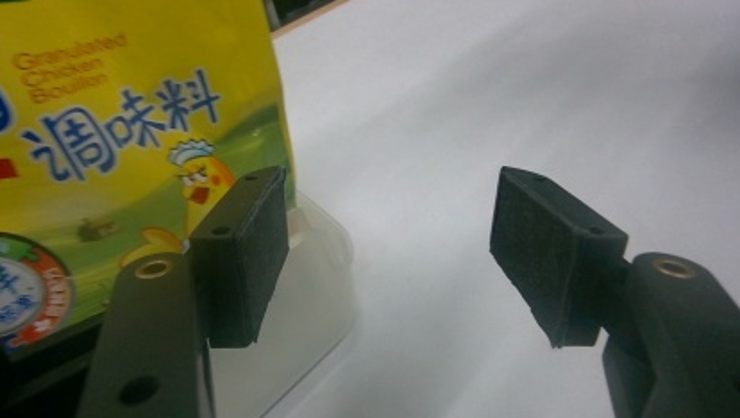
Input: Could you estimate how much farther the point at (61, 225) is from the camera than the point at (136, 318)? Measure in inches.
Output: 2.3 inches.
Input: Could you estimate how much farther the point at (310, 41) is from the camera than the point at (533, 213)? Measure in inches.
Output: 14.2 inches.
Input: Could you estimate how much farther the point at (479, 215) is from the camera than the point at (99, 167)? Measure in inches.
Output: 4.5 inches.
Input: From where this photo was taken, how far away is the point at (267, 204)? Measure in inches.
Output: 3.5 inches.
